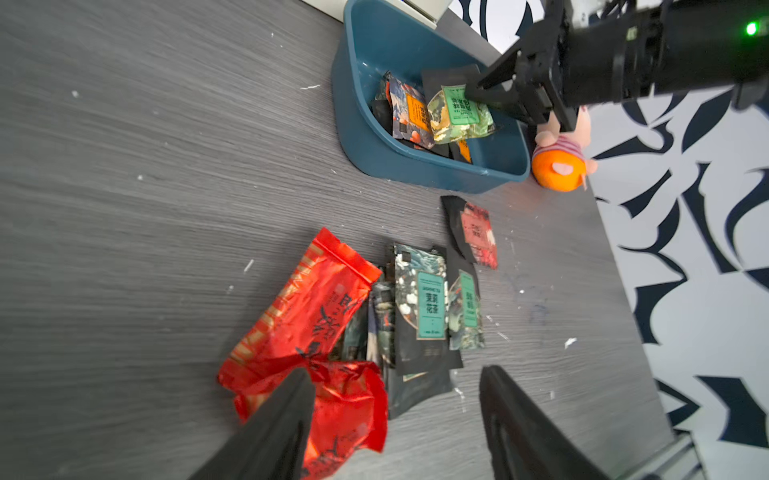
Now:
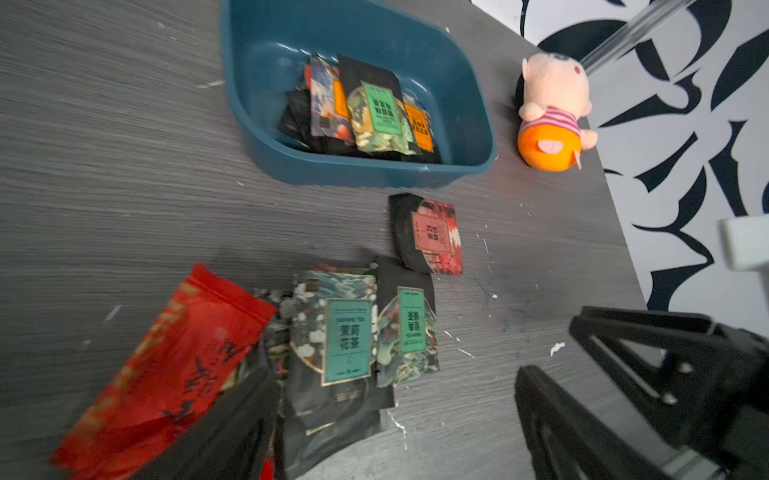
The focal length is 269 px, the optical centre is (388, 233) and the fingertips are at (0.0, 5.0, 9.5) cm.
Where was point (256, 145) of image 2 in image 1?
[362, 134]
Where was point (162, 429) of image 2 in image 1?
[296, 364]
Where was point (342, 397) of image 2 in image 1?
[429, 353]
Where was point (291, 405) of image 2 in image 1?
[397, 352]
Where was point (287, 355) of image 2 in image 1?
[391, 311]
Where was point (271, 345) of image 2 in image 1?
[378, 301]
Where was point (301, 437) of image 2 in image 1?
[401, 381]
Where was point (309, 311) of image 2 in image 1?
[405, 277]
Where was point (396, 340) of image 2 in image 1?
[461, 312]
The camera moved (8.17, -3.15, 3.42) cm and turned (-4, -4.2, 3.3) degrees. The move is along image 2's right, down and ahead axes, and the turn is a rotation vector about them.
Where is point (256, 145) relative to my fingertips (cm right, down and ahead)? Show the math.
In image 1: (362, 134)
Lens distortion: small
Corrected for the turn = (362, 134) rotated by (4, 4.2, -3.3) degrees = (375, 114)
Shift in x = 375 - 256 = 119 px
Pixels from centre = 375 - 388 = -13 px
Depth = (focal length * move right - pixels from centre * move ahead) / shift = (269 * 8.17 - (-13) * 3.42) / 119 = (2197.73 - (-44.46)) / 119 = 2242.19 / 119 = 18.8 cm
Right of the camera: about -9.3 cm
Down from the camera: about -5.7 cm
From the fingertips = (right, down, depth) - fingertips = (-9.3, -5.7, 18.8) - (0.0, 5.0, 9.5) = (-9.3, -10.7, 9.3) cm
Between the fingers? no
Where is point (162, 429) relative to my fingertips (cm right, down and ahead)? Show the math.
In image 1: (296, 364)
Lens distortion: small
Corrected for the turn = (296, 364) rotated by (4, 4.2, -3.3) degrees = (327, 343)
Shift in x = 327 - 162 = 165 px
Pixels from centre = 327 - 388 = -61 px
Depth = (focal length * move right - pixels from centre * move ahead) / shift = (269 * 8.17 - (-61) * 3.42) / 165 = (2197.73 - (-208.62)) / 165 = 2406.35 / 165 = 14.6 cm
Right of the camera: about -12.3 cm
Down from the camera: about 10.0 cm
From the fingertips = (right, down, depth) - fingertips = (-12.3, 10.0, 14.6) - (0.0, 5.0, 9.5) = (-12.3, 5.0, 5.1) cm
Between the fingers? no
